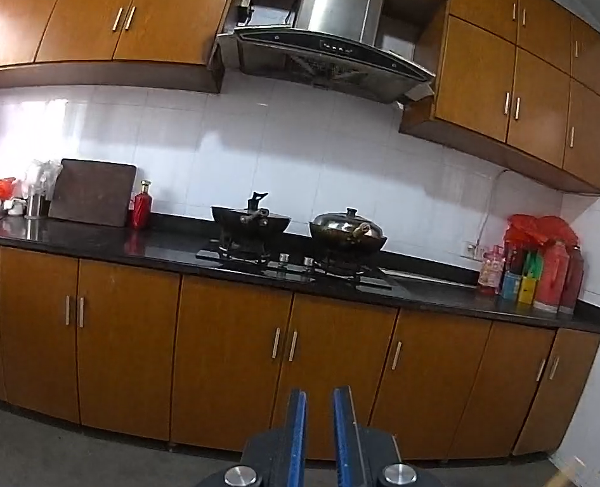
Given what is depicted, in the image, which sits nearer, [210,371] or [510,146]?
[210,371]

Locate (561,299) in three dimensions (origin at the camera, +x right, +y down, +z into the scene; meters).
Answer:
(1.310, 0.239, 1.634)

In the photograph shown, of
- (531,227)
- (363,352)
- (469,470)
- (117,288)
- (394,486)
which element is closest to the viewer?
(394,486)

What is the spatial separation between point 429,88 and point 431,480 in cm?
164.5

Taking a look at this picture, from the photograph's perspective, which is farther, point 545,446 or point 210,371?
point 545,446

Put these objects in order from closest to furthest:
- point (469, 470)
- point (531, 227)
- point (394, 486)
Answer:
point (394, 486) < point (469, 470) < point (531, 227)

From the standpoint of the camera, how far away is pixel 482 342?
137.6cm

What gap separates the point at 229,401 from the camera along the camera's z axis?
129.1cm

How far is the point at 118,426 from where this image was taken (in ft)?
4.116

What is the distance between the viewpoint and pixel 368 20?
57.45 inches

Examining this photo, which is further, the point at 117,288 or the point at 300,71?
the point at 300,71

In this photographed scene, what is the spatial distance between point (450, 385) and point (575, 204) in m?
1.364

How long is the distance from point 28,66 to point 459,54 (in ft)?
6.069

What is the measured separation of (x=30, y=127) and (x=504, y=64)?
2.305 meters

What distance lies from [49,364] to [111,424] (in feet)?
1.082

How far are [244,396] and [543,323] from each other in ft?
4.121

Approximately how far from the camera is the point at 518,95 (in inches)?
58.95

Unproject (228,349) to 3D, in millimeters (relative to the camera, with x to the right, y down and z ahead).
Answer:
(-245, 352, 1270)

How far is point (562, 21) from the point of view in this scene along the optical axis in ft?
4.849

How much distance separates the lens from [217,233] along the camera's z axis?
174.4cm

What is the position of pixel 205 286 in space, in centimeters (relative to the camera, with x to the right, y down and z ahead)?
(-30.7, 13.3, 123.9)

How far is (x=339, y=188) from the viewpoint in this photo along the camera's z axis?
182.1cm

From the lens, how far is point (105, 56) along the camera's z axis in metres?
1.299
